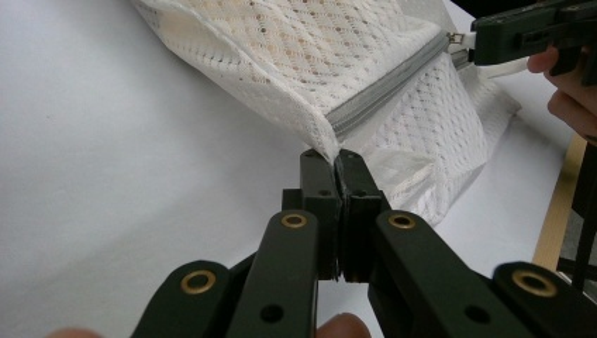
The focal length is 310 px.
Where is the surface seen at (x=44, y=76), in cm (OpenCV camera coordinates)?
(-11.9, -4.3, 14.2)

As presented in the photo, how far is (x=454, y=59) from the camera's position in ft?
0.645

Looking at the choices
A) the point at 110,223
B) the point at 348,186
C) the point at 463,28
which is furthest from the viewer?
the point at 463,28

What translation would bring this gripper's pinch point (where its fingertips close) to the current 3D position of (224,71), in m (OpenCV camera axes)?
(-0.039, -0.047, 0.008)

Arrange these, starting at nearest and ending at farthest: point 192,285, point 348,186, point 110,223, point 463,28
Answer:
point 192,285 → point 348,186 → point 110,223 → point 463,28

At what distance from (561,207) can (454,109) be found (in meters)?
0.125

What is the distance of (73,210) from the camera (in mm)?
117

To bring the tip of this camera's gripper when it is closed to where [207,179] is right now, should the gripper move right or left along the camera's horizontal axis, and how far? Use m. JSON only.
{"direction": "left", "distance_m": 0.052}

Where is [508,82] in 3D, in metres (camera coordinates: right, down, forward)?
(0.212, -0.088, 0.306)

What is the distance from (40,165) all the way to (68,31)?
8.3 centimetres

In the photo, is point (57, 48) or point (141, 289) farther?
point (57, 48)

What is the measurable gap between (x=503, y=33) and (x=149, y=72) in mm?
192

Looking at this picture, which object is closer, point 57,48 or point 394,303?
point 394,303

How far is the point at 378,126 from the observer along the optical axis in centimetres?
15.8

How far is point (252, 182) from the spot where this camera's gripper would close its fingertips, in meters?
0.048

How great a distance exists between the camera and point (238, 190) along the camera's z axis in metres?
0.145

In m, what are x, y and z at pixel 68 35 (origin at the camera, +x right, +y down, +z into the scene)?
(-0.120, -0.070, 0.158)

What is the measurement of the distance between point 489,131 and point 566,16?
100 mm

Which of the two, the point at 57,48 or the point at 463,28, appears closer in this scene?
the point at 57,48

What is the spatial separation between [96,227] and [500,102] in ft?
1.041

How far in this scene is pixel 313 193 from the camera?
0.082 meters

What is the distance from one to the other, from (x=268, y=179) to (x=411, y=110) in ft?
0.295

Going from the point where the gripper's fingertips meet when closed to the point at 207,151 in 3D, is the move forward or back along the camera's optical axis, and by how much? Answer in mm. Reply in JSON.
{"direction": "forward", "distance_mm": 37}

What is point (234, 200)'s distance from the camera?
5.57 inches

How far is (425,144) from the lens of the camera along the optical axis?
0.548ft

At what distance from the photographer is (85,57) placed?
0.155 meters

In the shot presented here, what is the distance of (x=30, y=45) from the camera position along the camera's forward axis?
0.484 ft
